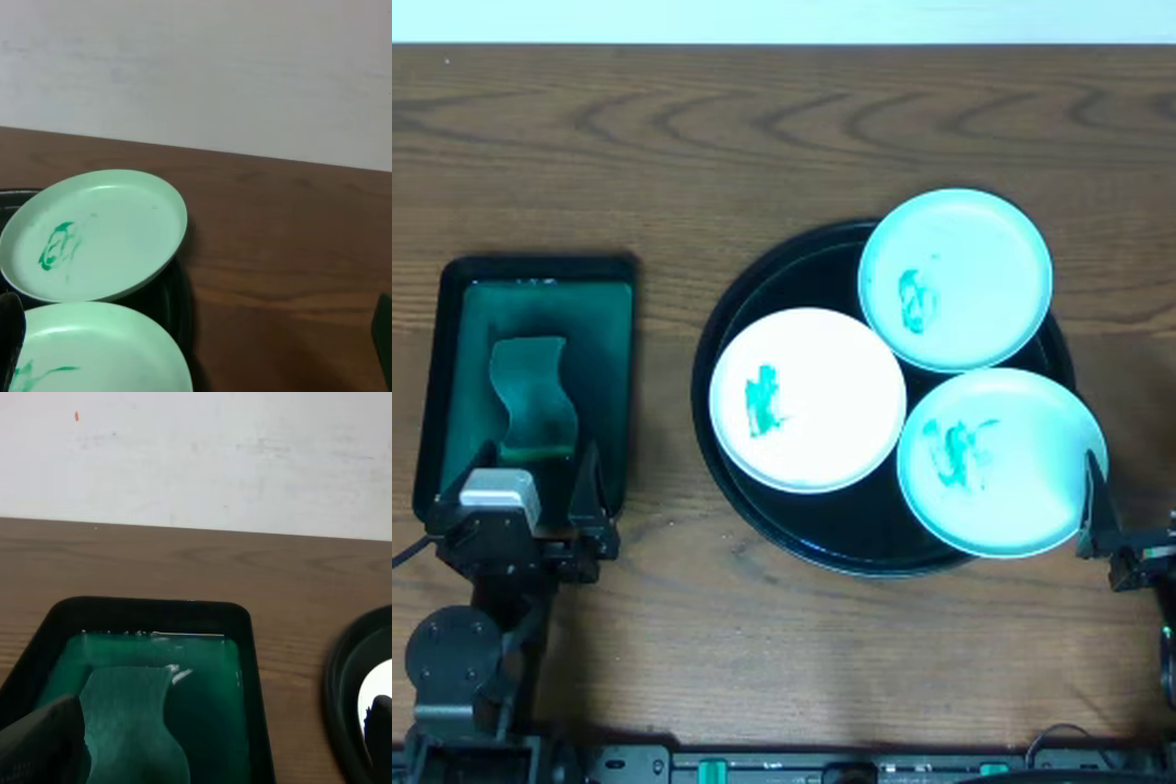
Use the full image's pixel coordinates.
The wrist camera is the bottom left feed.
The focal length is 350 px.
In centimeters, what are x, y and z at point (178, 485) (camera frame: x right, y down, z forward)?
(-2.6, -16.1, 56.6)

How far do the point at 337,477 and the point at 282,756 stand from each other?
0.44 meters

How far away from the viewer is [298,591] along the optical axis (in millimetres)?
452

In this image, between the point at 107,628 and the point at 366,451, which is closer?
the point at 107,628

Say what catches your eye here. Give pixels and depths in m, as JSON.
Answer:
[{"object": "white wall", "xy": [223, 446], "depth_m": 0.528}]

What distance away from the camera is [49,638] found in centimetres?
34.2

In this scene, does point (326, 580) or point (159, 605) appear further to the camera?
point (326, 580)

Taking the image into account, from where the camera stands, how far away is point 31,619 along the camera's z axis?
1.285 feet

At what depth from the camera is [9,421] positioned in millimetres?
534

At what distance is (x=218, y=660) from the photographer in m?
0.34

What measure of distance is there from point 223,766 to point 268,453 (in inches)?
17.40

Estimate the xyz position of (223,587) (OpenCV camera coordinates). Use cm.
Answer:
(3.7, -0.1, 45.5)

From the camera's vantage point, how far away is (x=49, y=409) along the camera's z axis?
0.52m

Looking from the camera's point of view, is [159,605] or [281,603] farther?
[281,603]

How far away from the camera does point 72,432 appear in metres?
0.53

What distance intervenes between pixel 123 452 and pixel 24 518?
21.3 cm

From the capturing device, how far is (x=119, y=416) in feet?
1.70

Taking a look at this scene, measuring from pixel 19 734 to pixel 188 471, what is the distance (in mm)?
525
